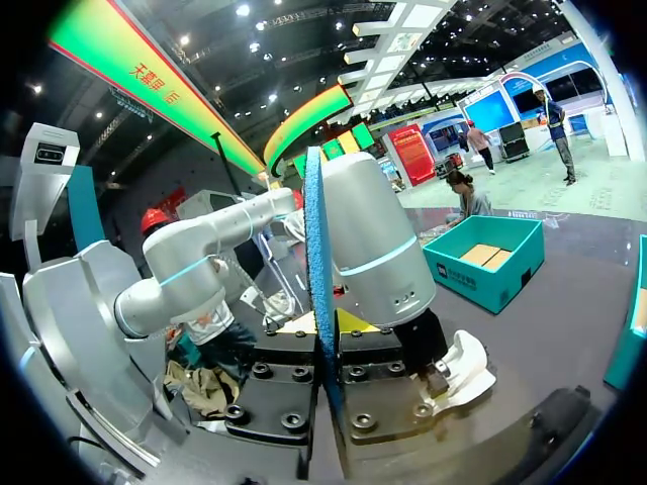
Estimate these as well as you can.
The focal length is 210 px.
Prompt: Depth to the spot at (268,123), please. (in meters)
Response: 7.31

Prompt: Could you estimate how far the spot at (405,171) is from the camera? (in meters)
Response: 7.38

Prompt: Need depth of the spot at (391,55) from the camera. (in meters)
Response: 5.14

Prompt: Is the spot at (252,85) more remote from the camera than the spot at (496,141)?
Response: Yep

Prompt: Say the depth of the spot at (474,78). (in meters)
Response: 5.56

